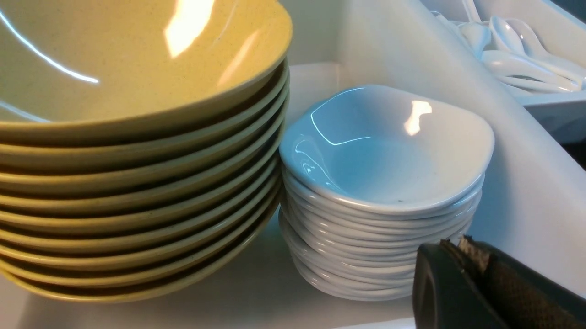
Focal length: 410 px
**Depth to pixel x=500, y=76, please.**
46.1 cm

**So is pixel x=154, y=46 further from the camera than 50 cm, would you say?**
No

**Which of pixel x=422, y=247 and pixel x=533, y=212 is the camera farther from?**
Pixel x=533, y=212

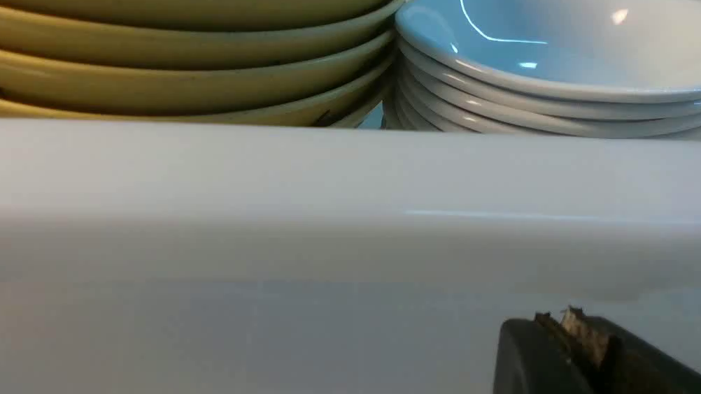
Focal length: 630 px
**Depth to pixel x=576, y=361, please.**
10.1 cm

**So is pixel x=282, y=158 further from the camera than 26 cm, would you say?**
No

